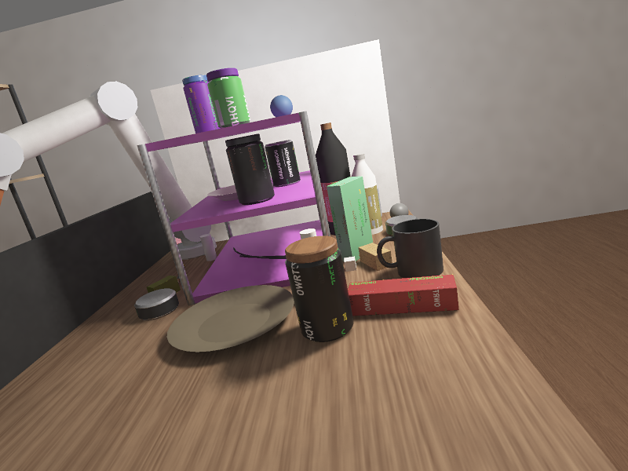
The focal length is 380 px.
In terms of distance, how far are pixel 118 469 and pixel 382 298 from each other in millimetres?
416

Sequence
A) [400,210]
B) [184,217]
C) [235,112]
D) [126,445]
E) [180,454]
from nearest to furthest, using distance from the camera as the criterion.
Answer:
[180,454] < [126,445] < [235,112] < [184,217] < [400,210]

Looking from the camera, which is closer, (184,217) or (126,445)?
(126,445)

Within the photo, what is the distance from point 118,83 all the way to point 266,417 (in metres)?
0.912

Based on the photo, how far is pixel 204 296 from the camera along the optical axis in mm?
820

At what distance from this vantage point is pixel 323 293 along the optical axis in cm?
55.5

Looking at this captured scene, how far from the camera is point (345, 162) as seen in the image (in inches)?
41.04

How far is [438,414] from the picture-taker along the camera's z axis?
1.342 feet

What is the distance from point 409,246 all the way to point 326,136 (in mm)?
457

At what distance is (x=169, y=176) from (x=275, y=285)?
1.711 feet

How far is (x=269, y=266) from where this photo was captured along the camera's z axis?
0.911 m

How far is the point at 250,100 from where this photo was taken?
54.42 inches

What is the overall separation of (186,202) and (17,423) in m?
0.706

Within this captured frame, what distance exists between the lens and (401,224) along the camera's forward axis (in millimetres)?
772

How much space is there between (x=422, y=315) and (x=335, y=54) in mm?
1051

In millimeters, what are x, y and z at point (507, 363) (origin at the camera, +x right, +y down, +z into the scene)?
(236, 157, 463)

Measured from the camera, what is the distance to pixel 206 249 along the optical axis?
108.6 cm

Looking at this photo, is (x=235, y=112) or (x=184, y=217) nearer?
(x=235, y=112)

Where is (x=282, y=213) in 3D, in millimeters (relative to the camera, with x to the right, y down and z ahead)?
(-126, -86, 1504)

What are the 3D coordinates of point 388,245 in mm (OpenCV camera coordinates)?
(183, 24, 937)

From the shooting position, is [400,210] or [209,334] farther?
[400,210]

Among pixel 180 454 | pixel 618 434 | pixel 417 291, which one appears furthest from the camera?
pixel 618 434

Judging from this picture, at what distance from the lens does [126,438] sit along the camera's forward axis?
0.467 metres
